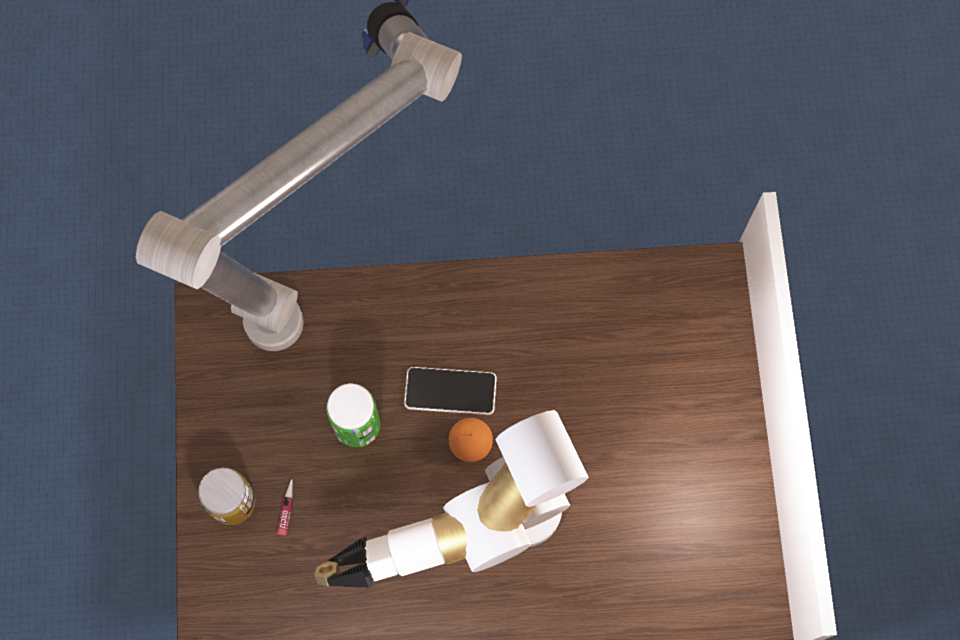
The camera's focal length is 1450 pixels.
What depth does the camera see the nut at (x=326, y=572) at?
Approximately 2.09m.
If I'm looking through this camera, how far away is the jar at (x=227, y=496)?
Approximately 2.24m.
Tell me how far it is between point (x=826, y=394) and the phone at (x=450, y=390).
Approximately 1.17m.
Could you tell me how far apart the jar at (x=227, y=496) and the marker at (x=285, y=511) really are?
Approximately 0.12m.
What's the z-distance of the marker at (x=285, y=511) from the camera?
Approximately 2.31m.
